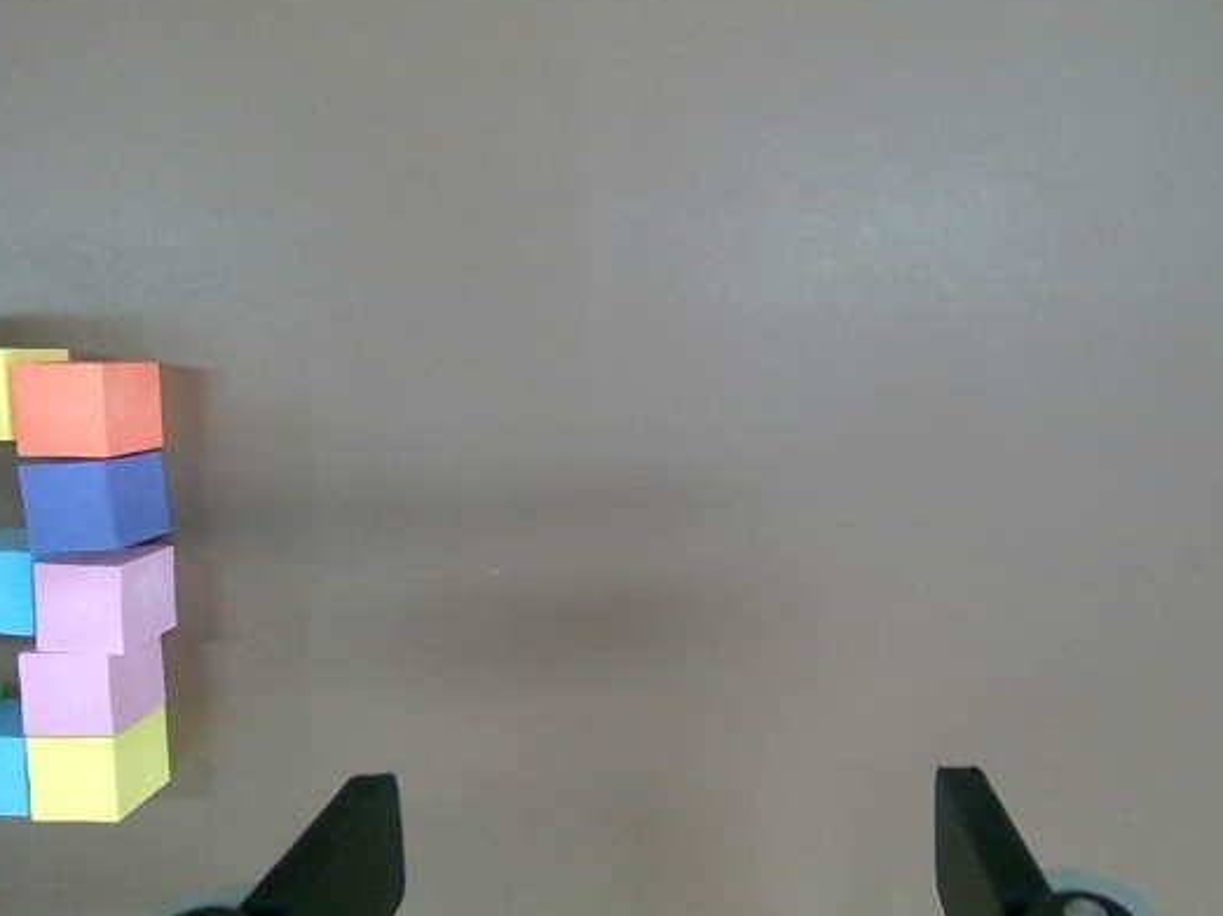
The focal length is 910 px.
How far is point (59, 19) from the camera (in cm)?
61.7
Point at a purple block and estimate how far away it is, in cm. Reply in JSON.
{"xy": [85, 504], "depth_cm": 59.9}
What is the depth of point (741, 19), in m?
0.61
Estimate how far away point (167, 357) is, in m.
0.65
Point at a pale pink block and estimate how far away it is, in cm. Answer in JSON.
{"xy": [106, 603], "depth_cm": 60.6}
